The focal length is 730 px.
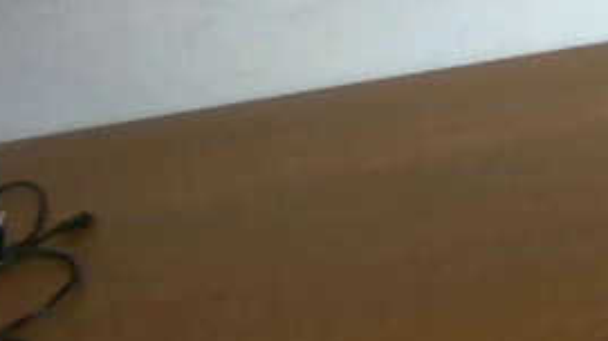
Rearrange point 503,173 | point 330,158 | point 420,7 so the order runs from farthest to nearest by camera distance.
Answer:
point 420,7 > point 330,158 > point 503,173

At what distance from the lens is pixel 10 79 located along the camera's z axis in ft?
2.062

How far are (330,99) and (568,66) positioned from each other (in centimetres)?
20.2

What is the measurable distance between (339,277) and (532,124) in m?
0.202

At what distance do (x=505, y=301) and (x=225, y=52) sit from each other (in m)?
0.349

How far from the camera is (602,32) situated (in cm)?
61.4

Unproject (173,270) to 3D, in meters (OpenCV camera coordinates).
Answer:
(-0.071, 0.057, 0.442)

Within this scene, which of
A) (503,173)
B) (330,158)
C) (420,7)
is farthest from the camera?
(420,7)

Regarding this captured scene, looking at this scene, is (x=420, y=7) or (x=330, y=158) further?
(x=420, y=7)

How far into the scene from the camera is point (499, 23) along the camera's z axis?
0.609 meters

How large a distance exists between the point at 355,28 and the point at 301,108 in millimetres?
82

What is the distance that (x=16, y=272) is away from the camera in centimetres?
47.2

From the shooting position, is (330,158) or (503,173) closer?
(503,173)

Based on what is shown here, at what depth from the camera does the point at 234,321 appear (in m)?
0.391

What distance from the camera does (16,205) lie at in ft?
1.792

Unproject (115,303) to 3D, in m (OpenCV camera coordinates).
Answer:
(-0.099, 0.072, 0.425)

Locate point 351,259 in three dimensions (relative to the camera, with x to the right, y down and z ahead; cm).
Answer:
(2.8, 5.0, 41.6)

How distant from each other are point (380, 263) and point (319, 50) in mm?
263

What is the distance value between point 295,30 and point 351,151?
139 mm

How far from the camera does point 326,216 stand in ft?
1.510

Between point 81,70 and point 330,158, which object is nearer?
point 330,158

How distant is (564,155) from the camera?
0.466 m

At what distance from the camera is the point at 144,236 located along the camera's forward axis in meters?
0.480
